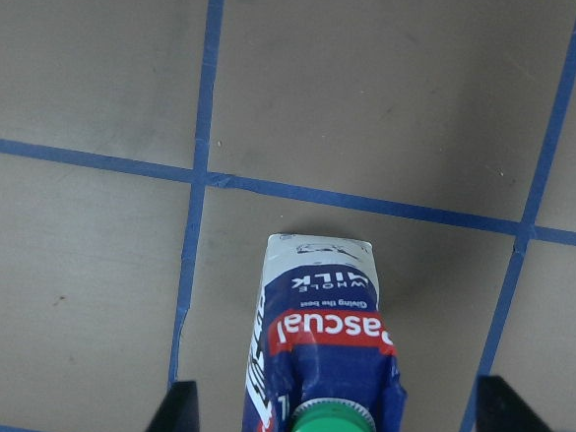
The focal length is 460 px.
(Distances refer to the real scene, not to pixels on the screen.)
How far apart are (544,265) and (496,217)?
0.172 feet

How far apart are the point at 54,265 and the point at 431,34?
313 millimetres

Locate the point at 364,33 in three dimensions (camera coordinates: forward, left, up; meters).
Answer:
(0.299, -0.050, 0.119)

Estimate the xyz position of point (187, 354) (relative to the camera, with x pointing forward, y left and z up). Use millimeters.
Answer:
(358, 78, -108)

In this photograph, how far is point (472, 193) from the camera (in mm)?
319

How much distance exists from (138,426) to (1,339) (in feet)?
0.420

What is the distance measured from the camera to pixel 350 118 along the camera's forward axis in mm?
311

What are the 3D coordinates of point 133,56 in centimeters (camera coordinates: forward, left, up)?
(30.9, 10.3, 10.6)

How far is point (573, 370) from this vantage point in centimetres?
34.7

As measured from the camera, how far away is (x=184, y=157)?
0.323m

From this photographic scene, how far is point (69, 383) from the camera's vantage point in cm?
36.9

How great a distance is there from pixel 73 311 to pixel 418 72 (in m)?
0.307

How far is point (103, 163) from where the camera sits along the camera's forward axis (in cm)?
32.7

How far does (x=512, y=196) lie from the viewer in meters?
0.318

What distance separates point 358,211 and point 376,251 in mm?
33

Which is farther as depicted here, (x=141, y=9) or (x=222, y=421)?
(x=222, y=421)

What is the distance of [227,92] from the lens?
311 millimetres

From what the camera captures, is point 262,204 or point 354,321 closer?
point 354,321

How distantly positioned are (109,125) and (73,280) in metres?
0.121

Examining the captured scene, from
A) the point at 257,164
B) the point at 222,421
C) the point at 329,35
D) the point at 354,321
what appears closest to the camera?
the point at 354,321

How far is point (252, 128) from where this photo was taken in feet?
1.037

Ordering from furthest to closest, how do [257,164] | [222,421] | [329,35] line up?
[222,421] → [257,164] → [329,35]
